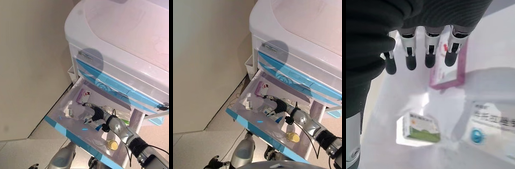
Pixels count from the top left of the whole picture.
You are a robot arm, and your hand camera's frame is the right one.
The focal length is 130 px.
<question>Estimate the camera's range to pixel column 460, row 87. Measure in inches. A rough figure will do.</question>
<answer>~9 inches.</answer>
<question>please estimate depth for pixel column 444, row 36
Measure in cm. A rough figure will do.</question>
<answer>~31 centimeters.</answer>
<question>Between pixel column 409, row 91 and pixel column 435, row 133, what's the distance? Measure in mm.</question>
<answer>~114 millimeters.</answer>
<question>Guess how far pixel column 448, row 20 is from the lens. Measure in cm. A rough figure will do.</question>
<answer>~10 centimeters.</answer>
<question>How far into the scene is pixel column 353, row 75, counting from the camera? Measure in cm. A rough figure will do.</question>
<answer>~6 centimeters.</answer>
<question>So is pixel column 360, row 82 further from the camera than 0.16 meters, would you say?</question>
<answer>Nope.</answer>
